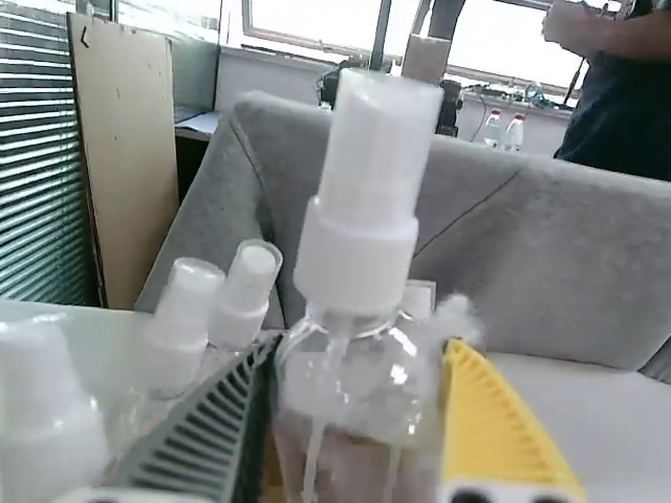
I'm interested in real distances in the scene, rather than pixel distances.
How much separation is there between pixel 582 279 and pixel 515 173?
0.107 m

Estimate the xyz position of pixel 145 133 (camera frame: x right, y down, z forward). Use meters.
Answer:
(-0.544, -0.338, 1.355)

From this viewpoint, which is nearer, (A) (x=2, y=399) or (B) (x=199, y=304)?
(A) (x=2, y=399)

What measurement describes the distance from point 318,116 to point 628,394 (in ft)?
1.175

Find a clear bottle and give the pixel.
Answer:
(351, 393)

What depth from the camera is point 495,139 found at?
1.884m

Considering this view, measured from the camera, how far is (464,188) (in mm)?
361

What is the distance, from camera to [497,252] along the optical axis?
0.376 m

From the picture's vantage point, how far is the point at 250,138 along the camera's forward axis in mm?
373

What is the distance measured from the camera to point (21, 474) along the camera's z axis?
0.110 m

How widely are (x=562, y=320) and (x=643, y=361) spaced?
10.8 centimetres

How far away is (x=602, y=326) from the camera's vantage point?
40.3cm

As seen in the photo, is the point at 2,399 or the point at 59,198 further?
the point at 59,198

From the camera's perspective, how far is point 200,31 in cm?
169.4

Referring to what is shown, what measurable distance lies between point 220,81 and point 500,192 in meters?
1.753

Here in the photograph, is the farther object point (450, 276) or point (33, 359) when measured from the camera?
point (450, 276)

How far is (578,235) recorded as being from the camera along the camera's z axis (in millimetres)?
372

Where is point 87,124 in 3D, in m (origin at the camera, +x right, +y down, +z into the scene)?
(-0.581, -0.299, 1.112)
